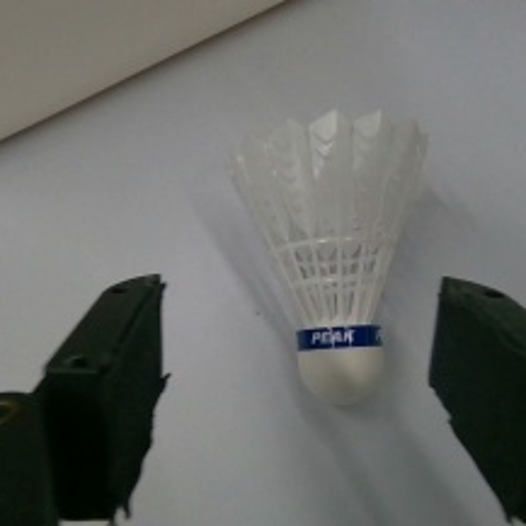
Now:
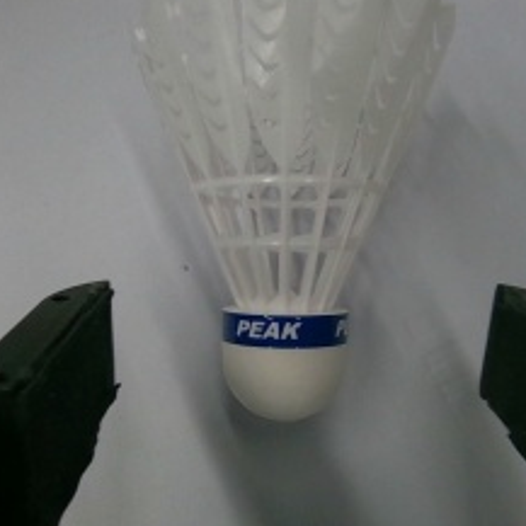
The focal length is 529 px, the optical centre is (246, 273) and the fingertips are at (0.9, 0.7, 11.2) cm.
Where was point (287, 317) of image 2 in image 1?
[344, 327]
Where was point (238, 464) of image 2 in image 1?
[312, 448]
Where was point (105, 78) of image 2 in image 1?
[187, 187]
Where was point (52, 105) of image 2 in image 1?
[147, 207]
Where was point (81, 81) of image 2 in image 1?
[169, 190]
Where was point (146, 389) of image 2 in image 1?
[237, 399]
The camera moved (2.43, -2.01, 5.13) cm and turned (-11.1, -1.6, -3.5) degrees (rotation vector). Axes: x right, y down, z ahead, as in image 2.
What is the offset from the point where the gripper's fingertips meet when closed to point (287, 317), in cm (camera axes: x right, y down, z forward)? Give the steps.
Match in image 1: (344, 327)
Lens distortion: small
Corrected for the turn = (344, 327) rotated by (11.1, 1.6, 3.5) degrees = (359, 231)
Disparity in y = 231 − 317 = -86 px
Pixels from centre = 231 − 273 = -42 px
Depth = (focal length × move down − pixels from centre × move ahead) ÷ disparity = (529 × (-2.01) − (-42) × 5.13) ÷ (-86) = (-1063.29 − (-215.46)) ÷ (-86) = -847.83 ÷ (-86) = 9.9 cm
Right of the camera = (x − centre x) × depth ÷ focal length = (287 − 246) × 9.9 ÷ 529 = 0.8 cm
Down from the camera = (y − centre y) × depth ÷ focal length = (317 − 273) × 9.9 ÷ 529 = 0.8 cm
From the fingertips = (right, down, depth) − fingertips = (0.8, 0.8, 9.9) − (0.9, 0.7, 11.2) = (-0.1, 0.1, -1.3) cm
Between the fingers? yes
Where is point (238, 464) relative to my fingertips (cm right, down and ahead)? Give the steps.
Match in image 1: (312, 448)
Lens distortion: small
Corrected for the turn = (312, 448) rotated by (11.1, 1.6, 3.5) degrees = (317, 344)
Disparity in y = 344 − 464 = -120 px
Pixels from centre = 344 − 273 = 71 px
Depth = (focal length × move down − pixels from centre × move ahead) ÷ disparity = (529 × (-2.01) − 71 × 5.13) ÷ (-120) = (-1063.29 − 364.23) ÷ (-120) = -1427.52 ÷ (-120) = 11.9 cm
Right of the camera = (x − centre x) × depth ÷ focal length = (238 − 246) × 11.9 ÷ 529 = -0.2 cm
Down from the camera = (y − centre y) × depth ÷ focal length = (464 − 273) × 11.9 ÷ 529 = 4.3 cm
From the fingertips = (right, down, depth) − fingertips = (-0.2, 4.3, 11.9) − (0.9, 0.7, 11.2) = (-1.1, 3.6, 0.7) cm
Between the fingers? no
